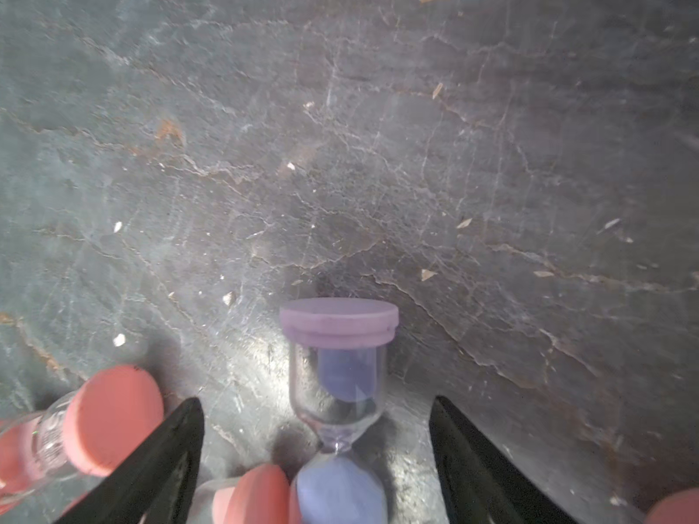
the point at x=41, y=242 range from camera: 6.3 inches
the pink hourglass at x=42, y=444 range from camera: 4.8 inches
the pink cap at x=254, y=494 range from camera: 4.3 inches
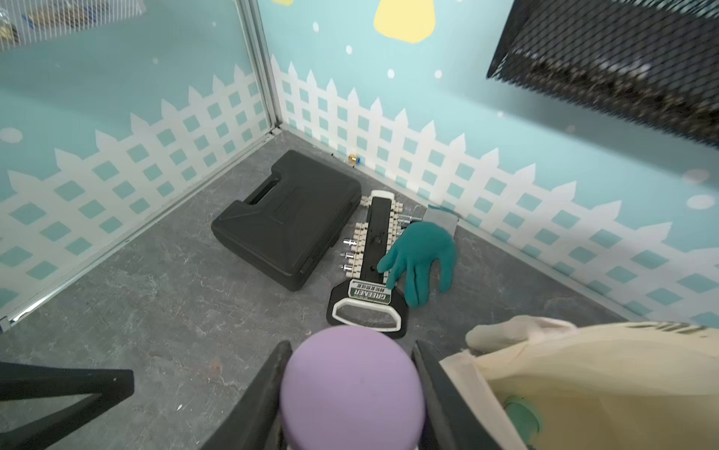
the point at x=150, y=307 range from camera: 16.6 inches
the point at x=249, y=156 range from camera: 25.0 inches
the point at x=180, y=92 range from camera: 20.8 inches
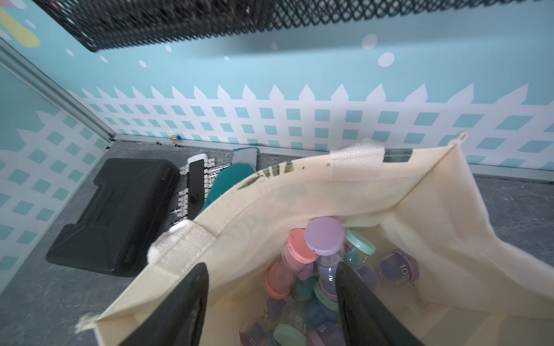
the lilac hourglass at x=324, y=237 range from camera: 8.4 inches
the point at x=109, y=57 range from camera: 16.5 inches
the point at x=224, y=180 range from camera: 17.3 inches
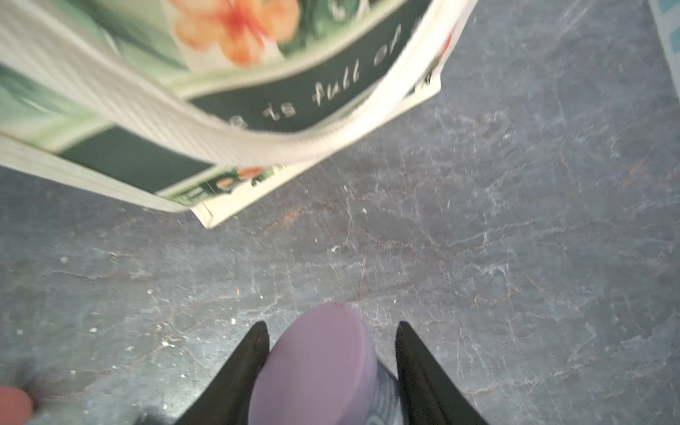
the canvas bag at x=236, y=37 range from camera: 4.0 inches
the point at x=505, y=38 range from camera: 11.5 inches
the point at x=92, y=368 range from camera: 8.5 inches
